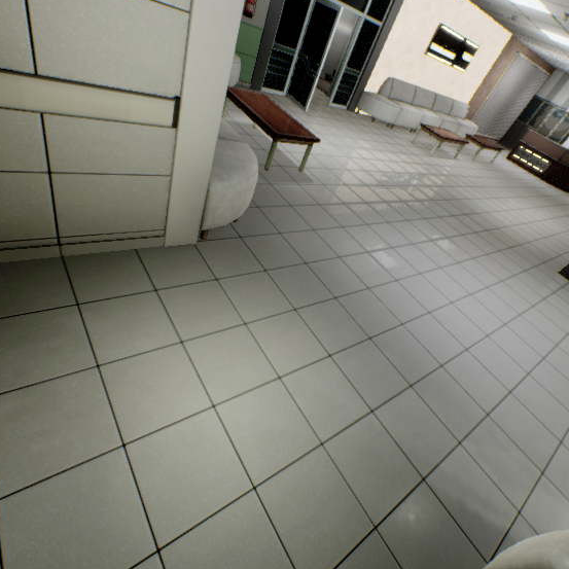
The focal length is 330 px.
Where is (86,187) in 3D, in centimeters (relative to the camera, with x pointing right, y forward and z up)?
(-129, 219, 63)

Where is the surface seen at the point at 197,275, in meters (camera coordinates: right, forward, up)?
(-0.72, 2.73, 0.07)

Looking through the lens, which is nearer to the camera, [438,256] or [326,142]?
[438,256]

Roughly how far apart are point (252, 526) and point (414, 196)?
5867mm

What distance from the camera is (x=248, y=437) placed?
1905mm

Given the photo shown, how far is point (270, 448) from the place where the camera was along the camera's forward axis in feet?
6.24

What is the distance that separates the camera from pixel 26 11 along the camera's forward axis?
1519mm

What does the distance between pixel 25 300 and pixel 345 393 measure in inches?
85.8

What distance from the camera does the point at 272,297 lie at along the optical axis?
9.28ft

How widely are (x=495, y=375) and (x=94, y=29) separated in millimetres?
3900

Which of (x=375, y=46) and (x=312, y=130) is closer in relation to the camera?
(x=312, y=130)

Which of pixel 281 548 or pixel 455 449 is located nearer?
pixel 281 548

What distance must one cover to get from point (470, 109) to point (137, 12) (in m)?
14.8

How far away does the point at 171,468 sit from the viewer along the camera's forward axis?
167 cm

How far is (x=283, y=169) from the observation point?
4919mm

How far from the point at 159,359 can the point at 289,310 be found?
1.12 meters

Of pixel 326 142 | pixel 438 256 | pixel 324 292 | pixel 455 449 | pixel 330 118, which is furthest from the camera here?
pixel 330 118

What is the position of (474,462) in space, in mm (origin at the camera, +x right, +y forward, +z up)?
(1352, 2291, -1264)

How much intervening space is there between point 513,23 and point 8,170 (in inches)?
494

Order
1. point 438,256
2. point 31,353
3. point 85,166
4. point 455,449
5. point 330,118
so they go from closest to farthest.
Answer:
point 31,353, point 85,166, point 455,449, point 438,256, point 330,118

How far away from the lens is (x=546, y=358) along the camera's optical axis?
359 centimetres

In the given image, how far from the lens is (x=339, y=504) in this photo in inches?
70.9

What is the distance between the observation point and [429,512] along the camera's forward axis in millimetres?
1929
